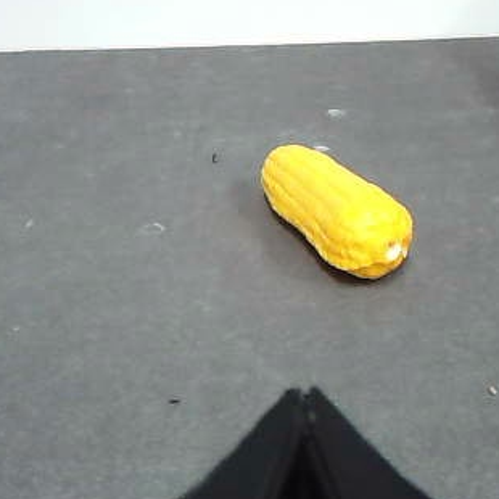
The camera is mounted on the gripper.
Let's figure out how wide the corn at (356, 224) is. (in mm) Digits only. 45
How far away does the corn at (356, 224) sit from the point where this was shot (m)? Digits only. 0.355
